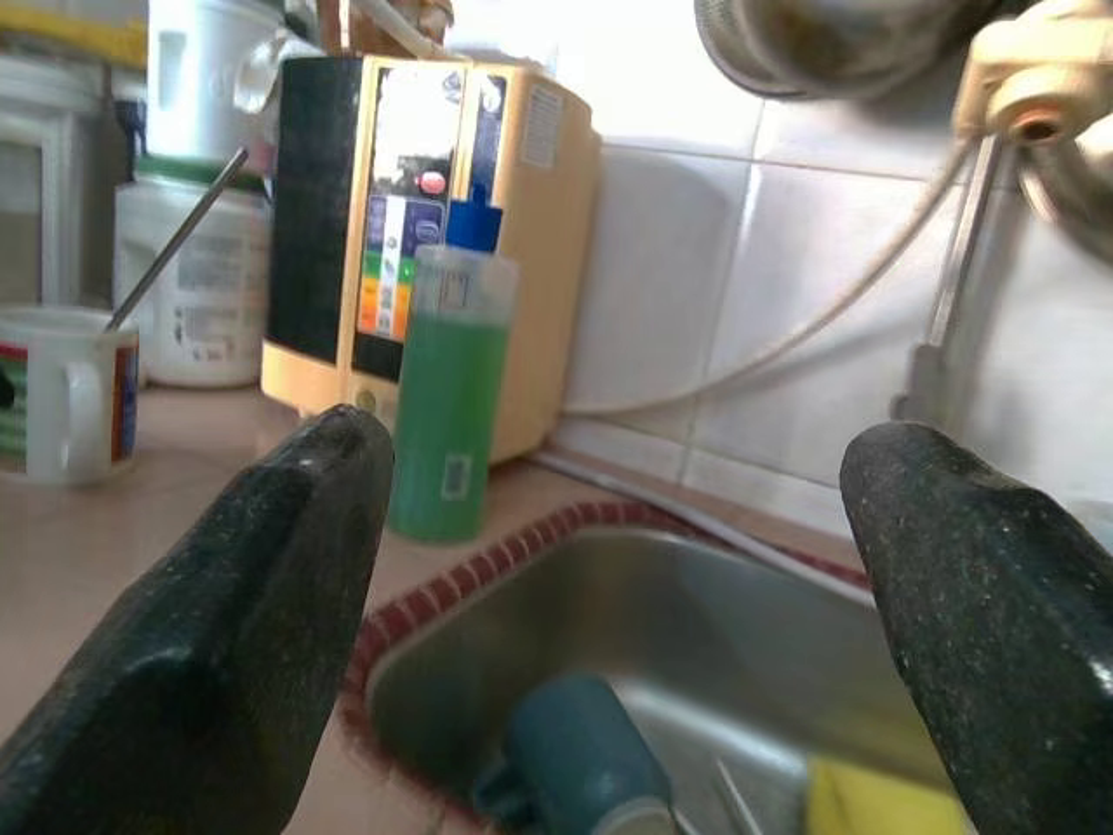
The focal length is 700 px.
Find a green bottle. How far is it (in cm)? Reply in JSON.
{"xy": [449, 392], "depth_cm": 39.4}
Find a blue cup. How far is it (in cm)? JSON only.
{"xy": [583, 759], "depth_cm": 39.9}
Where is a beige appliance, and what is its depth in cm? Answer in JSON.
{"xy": [543, 218], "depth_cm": 49.8}
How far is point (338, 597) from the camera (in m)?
0.079
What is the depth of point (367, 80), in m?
0.489
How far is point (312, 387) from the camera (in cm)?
54.9
